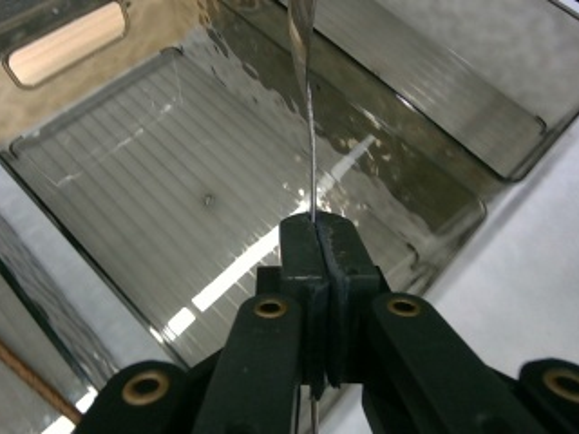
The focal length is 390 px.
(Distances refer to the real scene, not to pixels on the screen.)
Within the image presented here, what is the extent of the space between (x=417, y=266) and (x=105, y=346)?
19.5cm

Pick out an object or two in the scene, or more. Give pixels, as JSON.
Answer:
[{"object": "metal spoon", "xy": [308, 109]}]

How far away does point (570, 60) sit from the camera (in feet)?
0.925

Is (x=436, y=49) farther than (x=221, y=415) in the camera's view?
Yes

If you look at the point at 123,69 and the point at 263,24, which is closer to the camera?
the point at 263,24

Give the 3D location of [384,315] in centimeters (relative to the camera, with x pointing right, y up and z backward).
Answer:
(1.6, -1.7, -6.8)

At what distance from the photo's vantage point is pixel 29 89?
25.1cm

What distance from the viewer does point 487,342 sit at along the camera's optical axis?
0.244m

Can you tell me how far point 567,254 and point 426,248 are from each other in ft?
0.336

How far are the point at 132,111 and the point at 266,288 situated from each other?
0.823 feet

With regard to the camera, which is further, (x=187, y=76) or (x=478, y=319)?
(x=187, y=76)

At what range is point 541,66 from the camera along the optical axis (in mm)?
298

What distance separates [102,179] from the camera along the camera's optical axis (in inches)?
10.32

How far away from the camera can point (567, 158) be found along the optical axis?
0.311 metres

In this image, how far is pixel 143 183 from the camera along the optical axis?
26.4 centimetres

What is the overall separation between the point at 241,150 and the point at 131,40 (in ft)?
0.384

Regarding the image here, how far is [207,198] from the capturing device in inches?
10.38

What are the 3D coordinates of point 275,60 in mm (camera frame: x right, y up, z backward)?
(-9, 101, -252)
